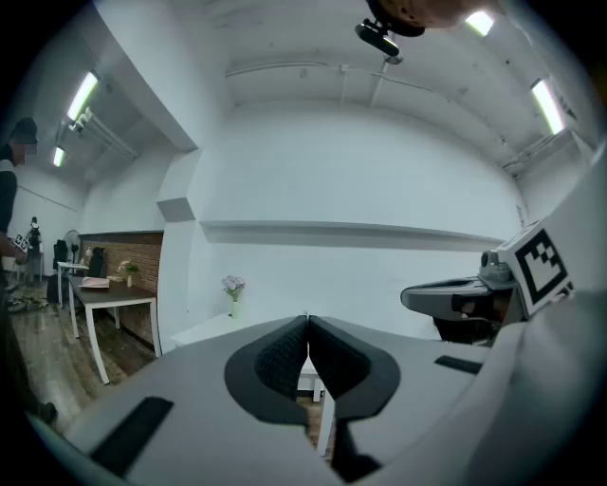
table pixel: (204, 329)
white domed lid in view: No
